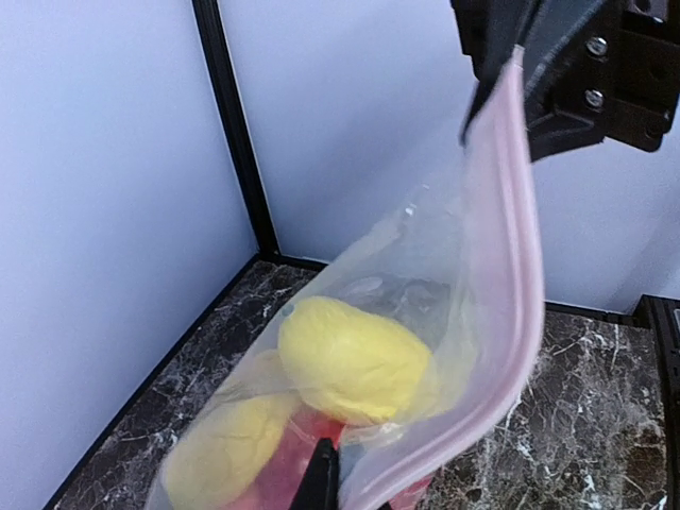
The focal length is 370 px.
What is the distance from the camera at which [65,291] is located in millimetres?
377

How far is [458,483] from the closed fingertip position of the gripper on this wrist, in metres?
0.321

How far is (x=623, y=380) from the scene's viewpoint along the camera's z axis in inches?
13.92

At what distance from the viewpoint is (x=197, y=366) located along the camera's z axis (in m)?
0.501

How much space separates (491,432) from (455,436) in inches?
14.80

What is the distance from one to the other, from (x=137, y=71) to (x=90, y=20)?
0.106m

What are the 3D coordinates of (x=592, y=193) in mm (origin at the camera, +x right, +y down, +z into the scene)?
(370, -89, 420)

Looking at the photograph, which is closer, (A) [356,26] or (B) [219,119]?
(A) [356,26]

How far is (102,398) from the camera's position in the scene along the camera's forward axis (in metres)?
0.432

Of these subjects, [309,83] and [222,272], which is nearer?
[309,83]

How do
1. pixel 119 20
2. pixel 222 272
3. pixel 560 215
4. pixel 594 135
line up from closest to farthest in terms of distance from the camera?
pixel 594 135 < pixel 119 20 < pixel 560 215 < pixel 222 272

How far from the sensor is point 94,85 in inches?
14.38

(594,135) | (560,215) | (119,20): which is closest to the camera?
(594,135)

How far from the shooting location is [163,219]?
514mm

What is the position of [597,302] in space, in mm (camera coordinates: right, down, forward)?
(456, 78, 505)

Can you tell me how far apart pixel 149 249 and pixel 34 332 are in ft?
0.695

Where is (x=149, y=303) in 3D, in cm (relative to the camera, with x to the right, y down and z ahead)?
(-27.7, 7.2, 50.7)

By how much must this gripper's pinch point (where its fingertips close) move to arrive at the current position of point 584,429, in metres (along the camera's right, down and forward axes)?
(0.297, 0.150, 0.231)

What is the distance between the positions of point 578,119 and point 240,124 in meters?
0.581

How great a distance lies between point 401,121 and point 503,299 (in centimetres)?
48.1

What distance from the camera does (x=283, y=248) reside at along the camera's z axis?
75.7 cm

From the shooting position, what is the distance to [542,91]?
82 millimetres

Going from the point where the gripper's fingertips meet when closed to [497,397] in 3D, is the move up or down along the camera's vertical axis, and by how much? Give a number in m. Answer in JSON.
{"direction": "up", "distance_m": 0.029}

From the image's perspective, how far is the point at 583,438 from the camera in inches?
12.42

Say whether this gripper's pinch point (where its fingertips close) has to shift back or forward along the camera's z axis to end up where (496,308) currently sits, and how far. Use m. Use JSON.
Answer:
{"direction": "back", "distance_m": 0.028}

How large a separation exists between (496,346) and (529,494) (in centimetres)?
36.8
